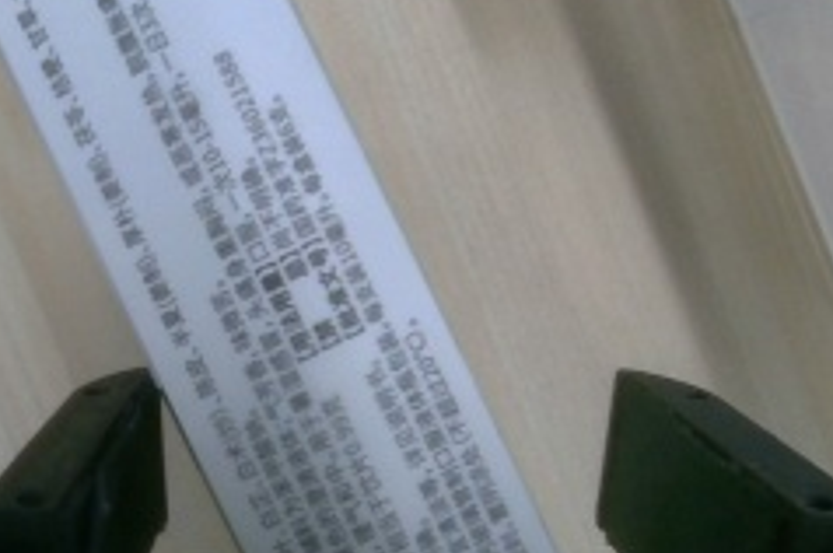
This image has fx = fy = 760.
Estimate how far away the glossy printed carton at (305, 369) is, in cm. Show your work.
True size ~ 2.6 cm
Edges: (183, 429), (435, 306)
Apparent size = sqrt((435 - 183)**2 + (429 - 306)**2) = 280 px
Depth = focal length * true size / apparent size = 760 * 2.6 / 280 = 7.1 cm
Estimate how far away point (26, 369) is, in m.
0.164
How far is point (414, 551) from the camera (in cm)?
7.2
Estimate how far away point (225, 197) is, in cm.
7.1
